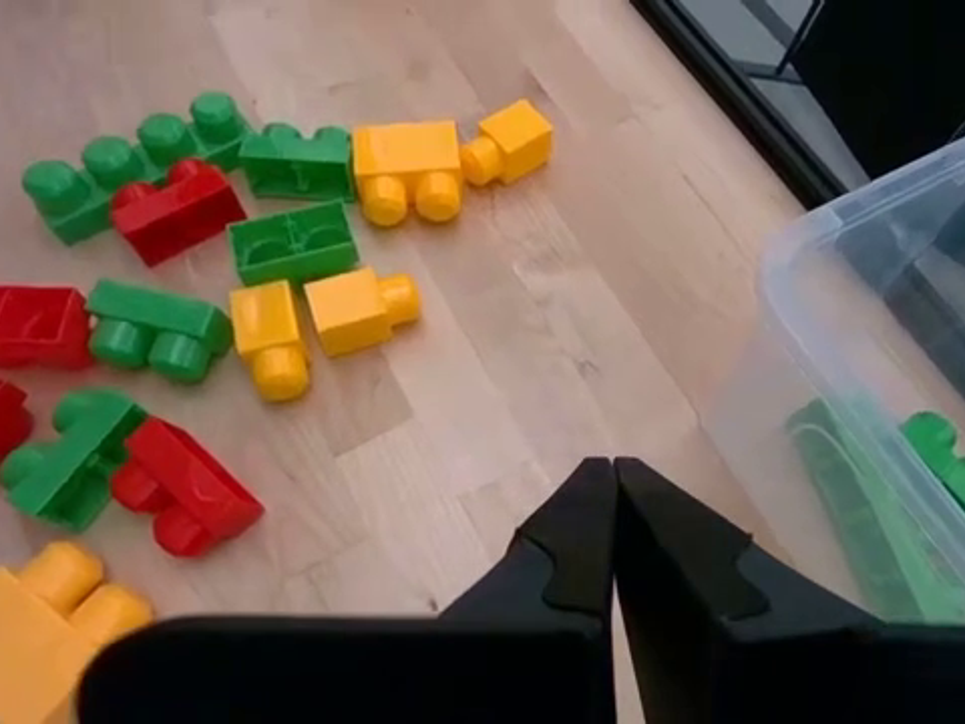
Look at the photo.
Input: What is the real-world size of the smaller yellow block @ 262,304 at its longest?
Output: 6.3 cm.
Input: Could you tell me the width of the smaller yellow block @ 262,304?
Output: 3.1 cm.
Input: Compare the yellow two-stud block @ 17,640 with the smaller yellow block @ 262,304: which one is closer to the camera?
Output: The yellow two-stud block.
